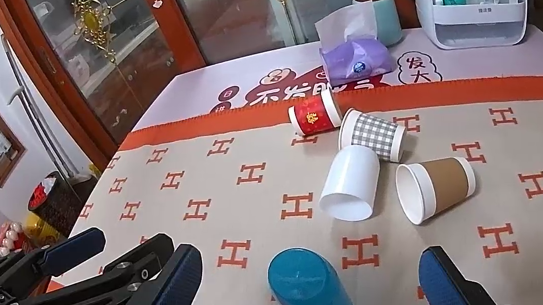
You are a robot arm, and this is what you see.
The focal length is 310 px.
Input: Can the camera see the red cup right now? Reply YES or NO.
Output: YES
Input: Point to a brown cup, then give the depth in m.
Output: (435, 188), 0.338m
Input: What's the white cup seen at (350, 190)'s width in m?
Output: 0.065m
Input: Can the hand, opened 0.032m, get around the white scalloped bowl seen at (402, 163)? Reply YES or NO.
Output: I can't see the white scalloped bowl here.
